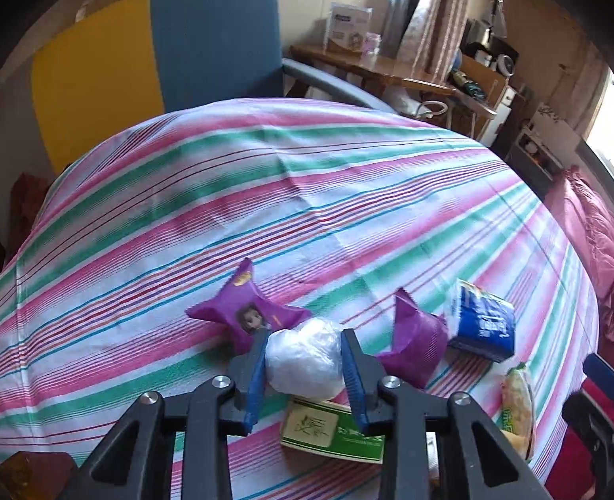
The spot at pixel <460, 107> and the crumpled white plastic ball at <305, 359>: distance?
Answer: Around 167.5 centimetres, point to point.
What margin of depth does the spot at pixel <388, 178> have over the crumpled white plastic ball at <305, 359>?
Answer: 16.8 centimetres.
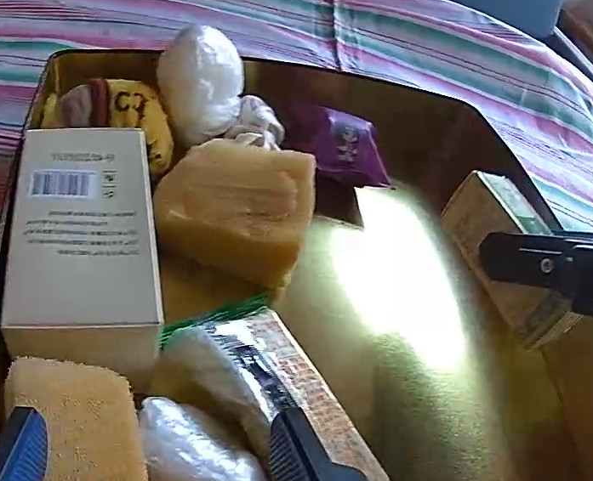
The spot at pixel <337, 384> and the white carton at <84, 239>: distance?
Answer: Around 12.4 centimetres, point to point.
